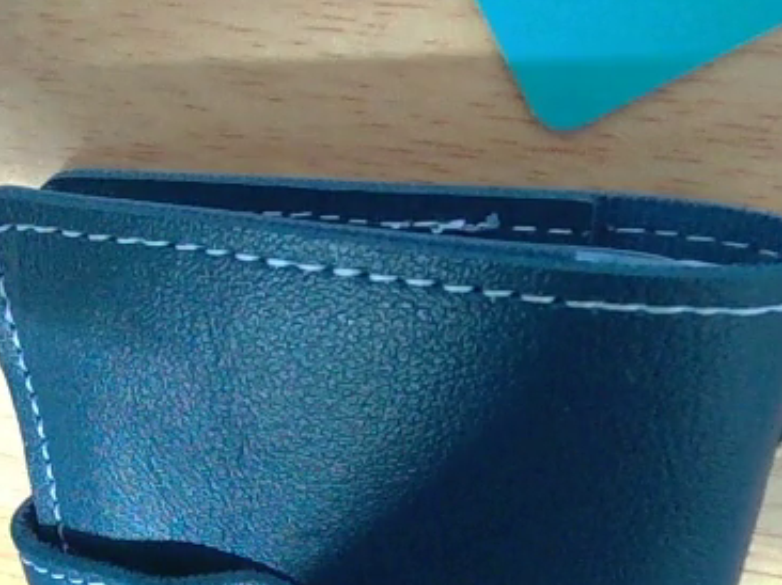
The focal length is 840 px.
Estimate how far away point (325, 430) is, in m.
0.08
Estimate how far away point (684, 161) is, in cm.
7.2
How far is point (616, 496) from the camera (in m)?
0.07
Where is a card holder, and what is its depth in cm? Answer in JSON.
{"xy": [432, 475], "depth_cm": 7.6}
